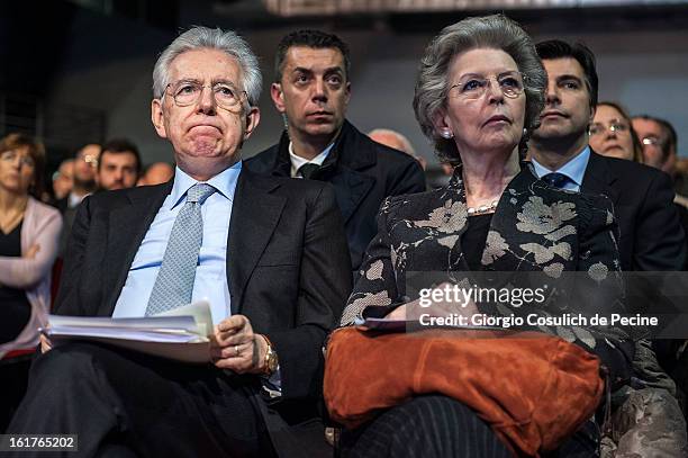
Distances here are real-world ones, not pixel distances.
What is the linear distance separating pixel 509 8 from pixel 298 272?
5736 millimetres

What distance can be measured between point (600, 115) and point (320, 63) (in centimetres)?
110

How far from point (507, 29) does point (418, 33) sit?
615 centimetres

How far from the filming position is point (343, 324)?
7.39ft

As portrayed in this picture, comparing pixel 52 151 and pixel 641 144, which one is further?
pixel 52 151

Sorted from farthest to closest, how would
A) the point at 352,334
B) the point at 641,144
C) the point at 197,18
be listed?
the point at 197,18 → the point at 641,144 → the point at 352,334

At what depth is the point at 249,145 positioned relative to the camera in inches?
324

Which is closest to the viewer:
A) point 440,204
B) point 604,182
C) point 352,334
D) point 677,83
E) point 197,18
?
point 352,334

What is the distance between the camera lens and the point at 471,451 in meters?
1.77

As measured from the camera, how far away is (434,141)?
8.51 feet

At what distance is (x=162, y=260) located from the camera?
7.93 feet

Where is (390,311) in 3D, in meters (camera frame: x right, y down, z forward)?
(0.09, 0.16, 2.03)

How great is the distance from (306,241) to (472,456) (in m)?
0.85

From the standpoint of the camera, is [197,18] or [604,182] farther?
[197,18]

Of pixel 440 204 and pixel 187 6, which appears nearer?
pixel 440 204

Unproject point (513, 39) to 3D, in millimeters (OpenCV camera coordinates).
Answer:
(400, -446, 2434)

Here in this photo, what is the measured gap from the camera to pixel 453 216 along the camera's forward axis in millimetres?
2348

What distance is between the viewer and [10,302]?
433 centimetres

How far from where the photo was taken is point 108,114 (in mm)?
10344

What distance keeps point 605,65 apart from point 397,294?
6030mm

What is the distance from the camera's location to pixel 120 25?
1037 centimetres

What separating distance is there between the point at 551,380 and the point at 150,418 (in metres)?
0.76

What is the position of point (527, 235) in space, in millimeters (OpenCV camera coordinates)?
(395, 14, 2215)
